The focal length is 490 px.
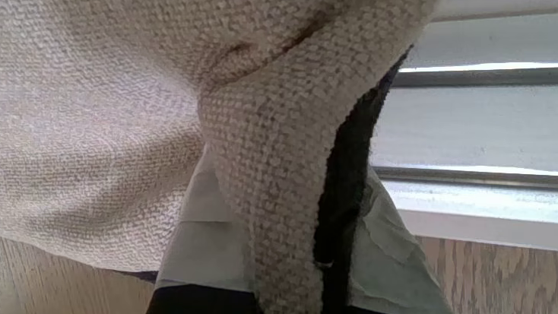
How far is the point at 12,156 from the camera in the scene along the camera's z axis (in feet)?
0.474

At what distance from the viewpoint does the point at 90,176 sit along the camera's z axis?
138mm

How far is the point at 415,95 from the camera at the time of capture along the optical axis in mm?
194

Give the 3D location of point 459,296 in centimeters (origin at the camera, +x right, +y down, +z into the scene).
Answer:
(9.7, 7.5, 27.6)

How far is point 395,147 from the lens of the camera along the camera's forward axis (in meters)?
0.204

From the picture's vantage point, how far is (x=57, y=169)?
14.0 centimetres

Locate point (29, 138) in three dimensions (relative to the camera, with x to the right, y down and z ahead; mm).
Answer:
(-71, -5, 135)

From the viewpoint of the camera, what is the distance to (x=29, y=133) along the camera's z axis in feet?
0.435

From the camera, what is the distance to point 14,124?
131 millimetres

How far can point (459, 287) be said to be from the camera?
0.902 feet

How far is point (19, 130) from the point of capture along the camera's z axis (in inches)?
5.24

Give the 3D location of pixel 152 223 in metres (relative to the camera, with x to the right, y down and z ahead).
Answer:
(-0.037, 0.020, 0.142)
